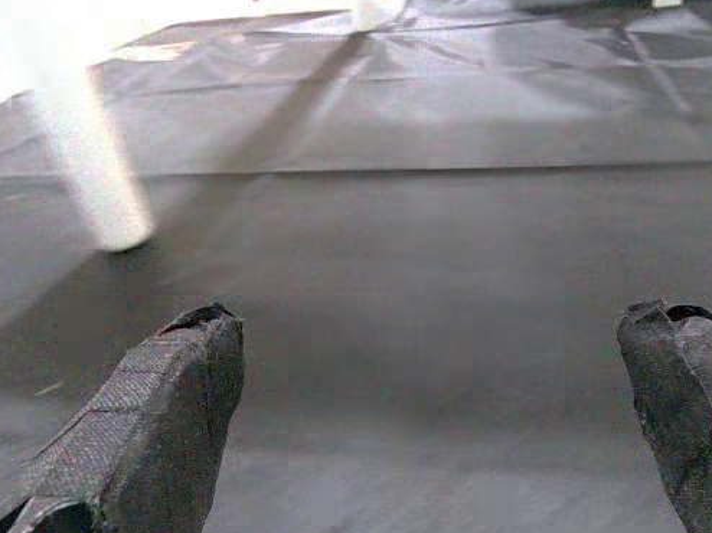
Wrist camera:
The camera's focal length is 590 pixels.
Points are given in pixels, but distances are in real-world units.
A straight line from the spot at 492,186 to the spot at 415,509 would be 0.219 meters long.
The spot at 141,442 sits 0.069 meters from the camera.
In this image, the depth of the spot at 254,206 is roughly 0.354 meters.
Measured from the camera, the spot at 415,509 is 0.167 meters away.
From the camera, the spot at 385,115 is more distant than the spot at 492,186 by 0.132 meters.
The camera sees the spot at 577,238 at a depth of 0.279 meters.
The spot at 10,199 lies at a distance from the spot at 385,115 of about 0.279 meters.
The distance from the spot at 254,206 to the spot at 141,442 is 0.294 meters.
